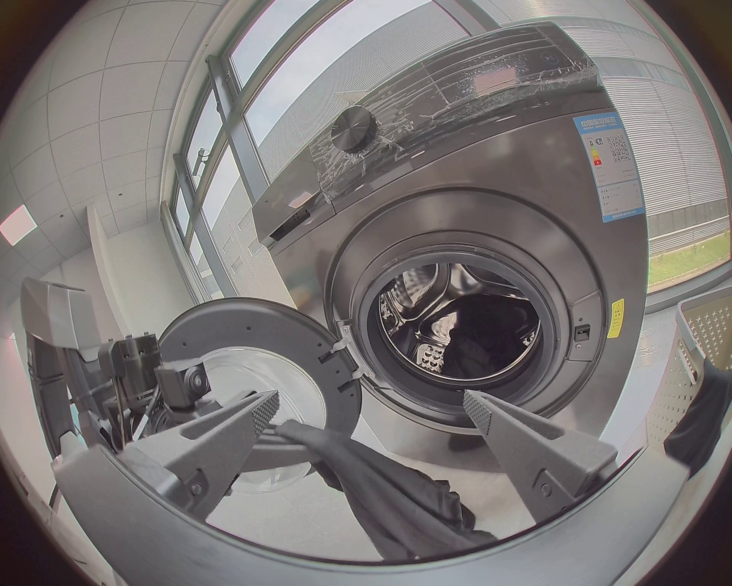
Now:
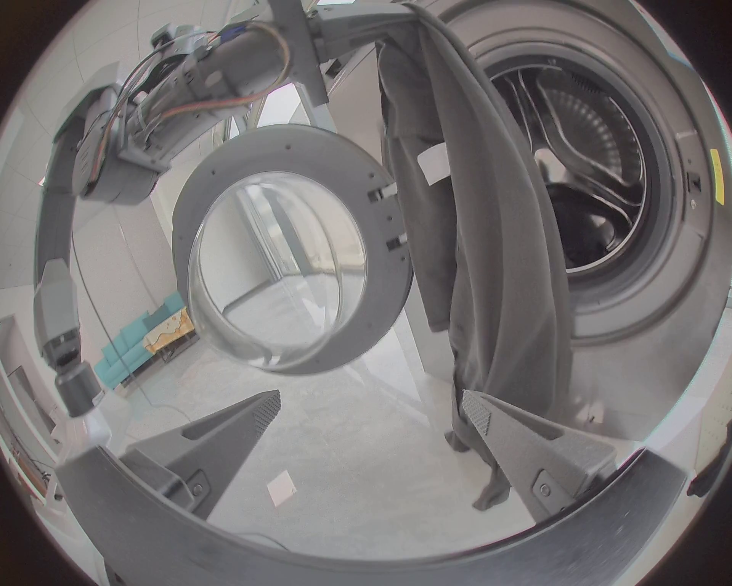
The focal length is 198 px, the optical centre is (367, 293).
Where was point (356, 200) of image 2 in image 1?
[311, 364]
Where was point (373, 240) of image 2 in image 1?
[328, 389]
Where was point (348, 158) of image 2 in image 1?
[299, 334]
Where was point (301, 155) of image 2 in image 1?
[261, 334]
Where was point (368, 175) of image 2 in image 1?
[317, 345]
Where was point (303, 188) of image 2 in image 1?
[267, 360]
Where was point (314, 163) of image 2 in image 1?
[273, 340]
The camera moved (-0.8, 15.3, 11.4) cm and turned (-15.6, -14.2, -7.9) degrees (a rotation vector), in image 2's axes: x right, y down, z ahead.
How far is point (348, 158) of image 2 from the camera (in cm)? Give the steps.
Match in image 1: (299, 334)
Lens distortion: too large to triangulate
Estimated depth ~ 24.2 cm
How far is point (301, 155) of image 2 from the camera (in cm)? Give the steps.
Match in image 1: (261, 334)
Lens distortion: too large to triangulate
Estimated depth ~ 23.5 cm
